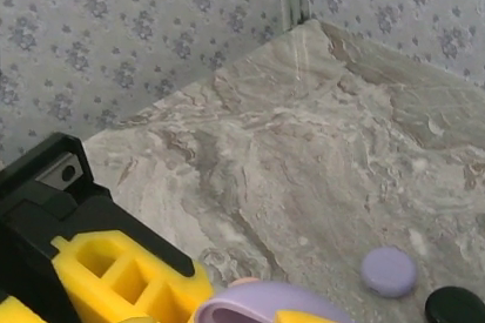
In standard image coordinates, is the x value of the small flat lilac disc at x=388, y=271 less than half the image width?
No.
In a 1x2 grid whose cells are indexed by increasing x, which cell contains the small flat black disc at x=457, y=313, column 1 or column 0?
Column 1.
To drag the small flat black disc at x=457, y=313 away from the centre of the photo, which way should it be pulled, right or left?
Right.
